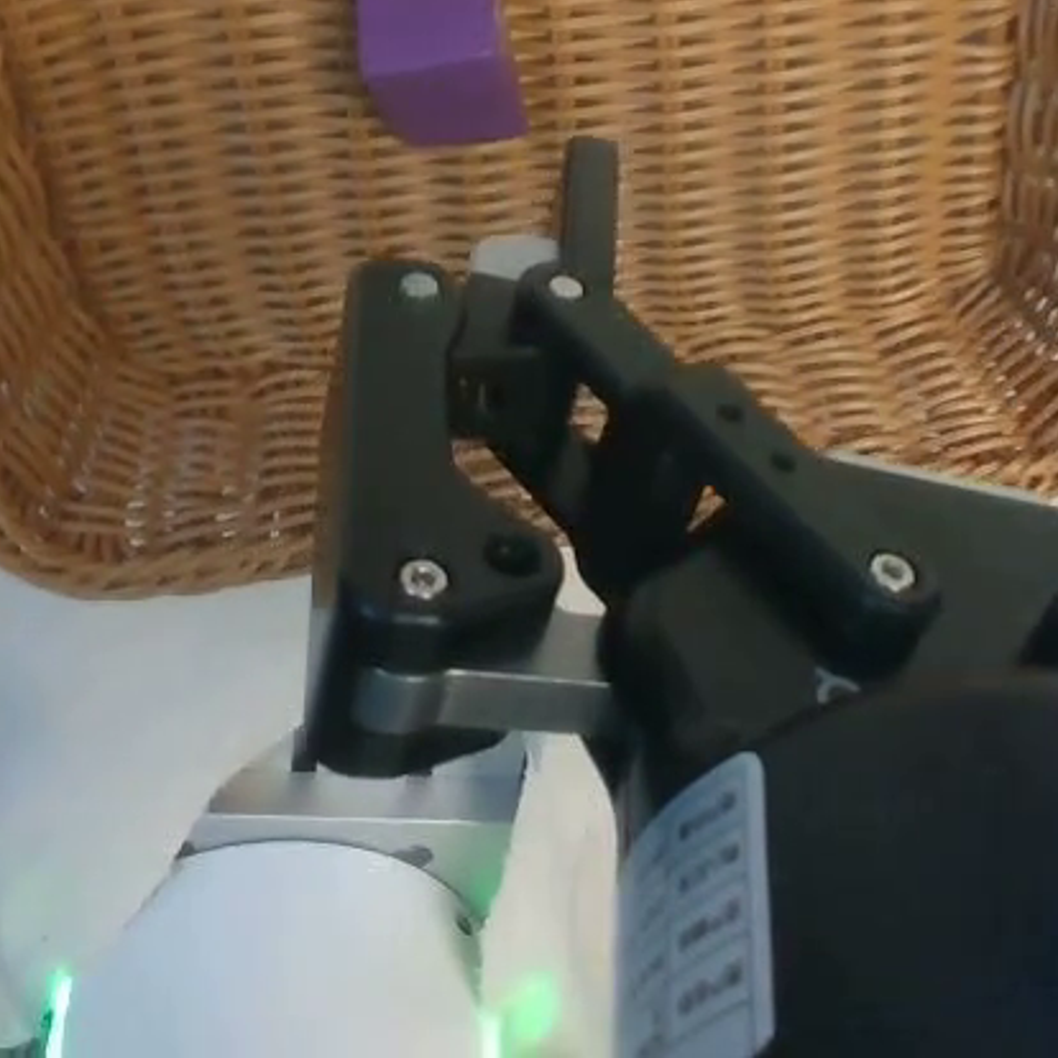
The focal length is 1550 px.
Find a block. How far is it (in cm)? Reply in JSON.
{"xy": [438, 67], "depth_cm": 34.4}
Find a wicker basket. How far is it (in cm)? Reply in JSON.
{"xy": [903, 72], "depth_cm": 39.0}
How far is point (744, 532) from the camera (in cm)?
14.8
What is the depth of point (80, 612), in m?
0.48
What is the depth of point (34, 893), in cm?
53.9
